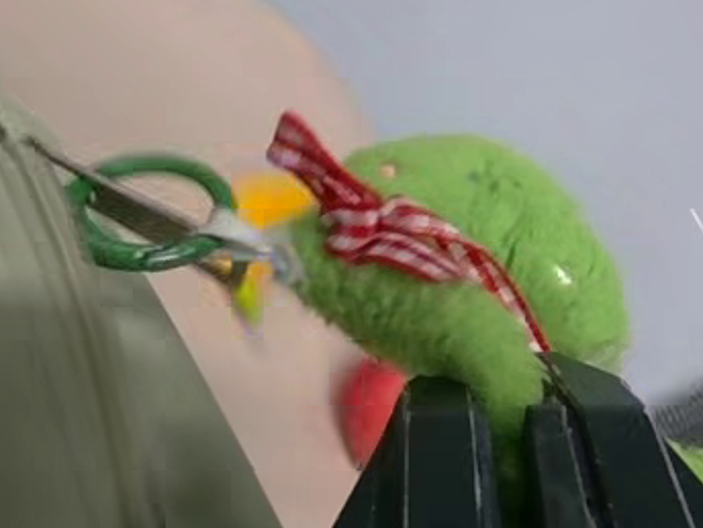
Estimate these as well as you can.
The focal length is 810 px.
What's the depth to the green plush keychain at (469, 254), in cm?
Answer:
9.5 centimeters.
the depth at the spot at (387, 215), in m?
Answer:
0.097 meters or so.
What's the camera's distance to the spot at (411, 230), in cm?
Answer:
It's 9.6 centimeters away.
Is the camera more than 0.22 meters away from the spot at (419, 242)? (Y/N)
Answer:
N
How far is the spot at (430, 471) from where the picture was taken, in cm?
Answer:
Around 6.8 centimeters.
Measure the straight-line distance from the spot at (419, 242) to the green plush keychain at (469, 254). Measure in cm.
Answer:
It comes to 0.6 centimeters.
